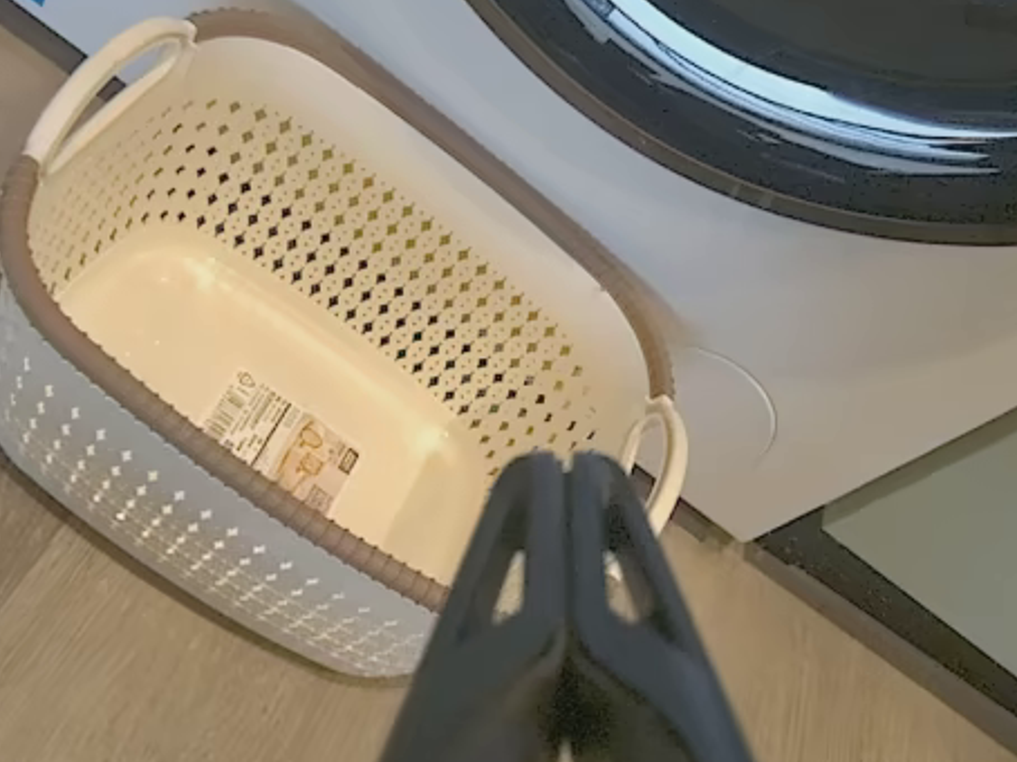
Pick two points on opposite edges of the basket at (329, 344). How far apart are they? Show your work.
Real span ≈ 24.7 cm
Edge pixels: (153, 565), (482, 154)
Apparent span = √((482 - 153)² + (565 - 154)²) = 526 px
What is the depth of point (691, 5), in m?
0.445
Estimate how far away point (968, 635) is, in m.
0.714
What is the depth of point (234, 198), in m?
0.585
